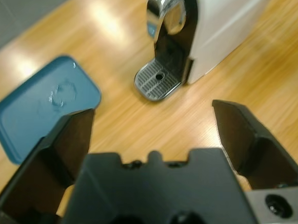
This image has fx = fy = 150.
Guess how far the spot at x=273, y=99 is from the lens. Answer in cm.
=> 31.7 cm
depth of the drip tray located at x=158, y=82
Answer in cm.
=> 32.4 cm
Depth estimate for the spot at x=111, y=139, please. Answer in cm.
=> 32.2 cm
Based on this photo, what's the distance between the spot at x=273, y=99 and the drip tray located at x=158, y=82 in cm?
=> 24.5 cm
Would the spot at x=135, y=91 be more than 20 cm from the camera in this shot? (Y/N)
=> Y
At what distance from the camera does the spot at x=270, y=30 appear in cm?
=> 36.7 cm
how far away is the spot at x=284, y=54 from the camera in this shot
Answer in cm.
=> 34.5 cm
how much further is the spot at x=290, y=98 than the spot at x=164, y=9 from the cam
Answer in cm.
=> 13.8 cm
